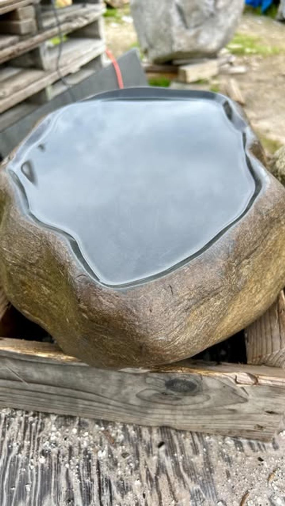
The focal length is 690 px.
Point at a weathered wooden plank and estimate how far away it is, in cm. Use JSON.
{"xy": [198, 70], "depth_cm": 257.2}
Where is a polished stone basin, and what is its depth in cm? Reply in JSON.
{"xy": [137, 180], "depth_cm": 128.4}
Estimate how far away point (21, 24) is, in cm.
174.3
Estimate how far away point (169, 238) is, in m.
1.21
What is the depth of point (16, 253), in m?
1.24
